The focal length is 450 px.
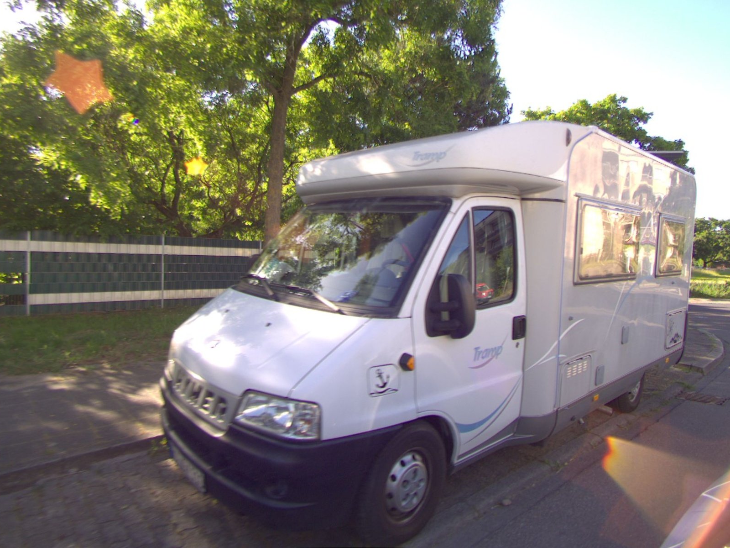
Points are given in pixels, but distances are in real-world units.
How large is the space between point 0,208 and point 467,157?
10.7 meters

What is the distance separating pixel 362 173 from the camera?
3256 mm

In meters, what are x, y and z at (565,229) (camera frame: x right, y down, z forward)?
(1.41, -0.30, 3.23)

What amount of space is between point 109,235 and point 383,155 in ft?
27.7

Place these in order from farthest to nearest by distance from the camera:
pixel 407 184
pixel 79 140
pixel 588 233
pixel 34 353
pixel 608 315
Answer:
pixel 79 140 → pixel 34 353 → pixel 608 315 → pixel 588 233 → pixel 407 184

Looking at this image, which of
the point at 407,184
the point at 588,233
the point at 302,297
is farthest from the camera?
the point at 588,233

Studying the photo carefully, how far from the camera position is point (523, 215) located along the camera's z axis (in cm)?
321

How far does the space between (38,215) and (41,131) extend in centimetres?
621

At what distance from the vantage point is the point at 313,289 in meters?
2.78

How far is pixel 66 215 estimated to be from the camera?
939cm

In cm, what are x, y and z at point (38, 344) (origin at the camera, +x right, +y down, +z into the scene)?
(-394, 82, 538)

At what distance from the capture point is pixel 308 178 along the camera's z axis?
149 inches

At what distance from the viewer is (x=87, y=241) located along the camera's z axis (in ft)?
30.4

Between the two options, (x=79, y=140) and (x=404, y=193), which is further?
(x=79, y=140)

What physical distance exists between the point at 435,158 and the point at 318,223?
1355 millimetres

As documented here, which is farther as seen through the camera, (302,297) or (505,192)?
(505,192)

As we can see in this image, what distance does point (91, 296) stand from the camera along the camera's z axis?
30.7 feet

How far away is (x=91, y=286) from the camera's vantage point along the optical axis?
30.6 ft

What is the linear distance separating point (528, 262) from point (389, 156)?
47.0 inches

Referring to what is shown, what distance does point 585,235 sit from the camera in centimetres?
338

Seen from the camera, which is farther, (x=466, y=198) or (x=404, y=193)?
(x=404, y=193)

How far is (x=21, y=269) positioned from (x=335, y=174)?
8.08 meters

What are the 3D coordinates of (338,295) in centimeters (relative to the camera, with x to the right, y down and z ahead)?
(-16, 12, 272)
